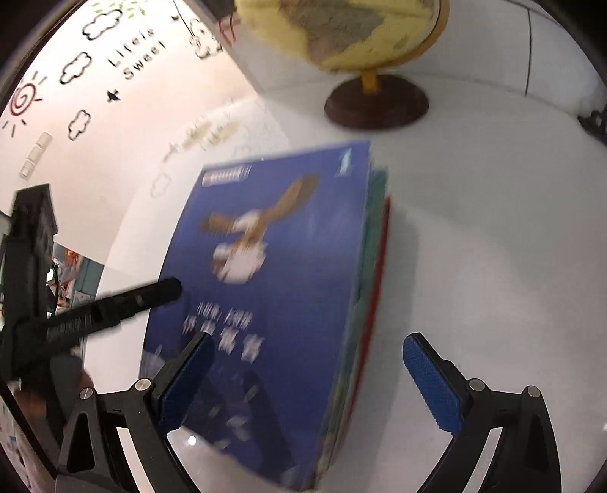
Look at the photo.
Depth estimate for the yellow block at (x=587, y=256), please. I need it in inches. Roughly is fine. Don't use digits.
No yellow block visible

